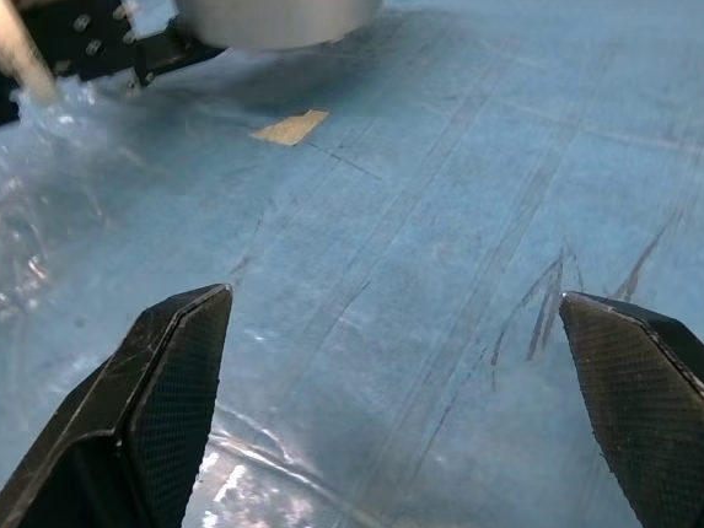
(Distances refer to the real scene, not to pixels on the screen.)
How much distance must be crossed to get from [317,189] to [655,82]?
0.135 metres

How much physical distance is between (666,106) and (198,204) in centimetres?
18.2

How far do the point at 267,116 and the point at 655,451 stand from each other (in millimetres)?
201

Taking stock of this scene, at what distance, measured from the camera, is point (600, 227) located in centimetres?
15.1

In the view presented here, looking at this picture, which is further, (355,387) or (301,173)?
(301,173)

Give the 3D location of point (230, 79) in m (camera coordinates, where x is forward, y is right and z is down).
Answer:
(0.256, -0.066, -0.099)

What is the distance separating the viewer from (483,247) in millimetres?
156

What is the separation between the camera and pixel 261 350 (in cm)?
15.0

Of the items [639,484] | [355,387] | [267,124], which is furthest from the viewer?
[267,124]

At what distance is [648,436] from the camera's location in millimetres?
75

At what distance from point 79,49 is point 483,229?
0.563 feet

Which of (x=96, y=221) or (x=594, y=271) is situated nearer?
(x=594, y=271)

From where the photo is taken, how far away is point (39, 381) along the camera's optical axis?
0.525ft

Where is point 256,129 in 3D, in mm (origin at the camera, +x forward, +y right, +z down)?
(222, -45, -63)

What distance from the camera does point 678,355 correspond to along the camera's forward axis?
0.072 meters

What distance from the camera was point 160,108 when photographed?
10.00 inches

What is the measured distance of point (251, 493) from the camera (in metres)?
0.125

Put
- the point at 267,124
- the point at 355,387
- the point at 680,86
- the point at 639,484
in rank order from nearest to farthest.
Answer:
the point at 639,484 → the point at 355,387 → the point at 680,86 → the point at 267,124

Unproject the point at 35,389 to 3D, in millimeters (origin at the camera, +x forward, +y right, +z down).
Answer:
(158, -106, 42)

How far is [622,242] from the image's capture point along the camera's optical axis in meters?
0.146

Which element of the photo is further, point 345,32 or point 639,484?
point 345,32

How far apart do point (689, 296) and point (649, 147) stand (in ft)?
0.198

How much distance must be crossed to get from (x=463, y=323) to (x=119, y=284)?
4.98 inches
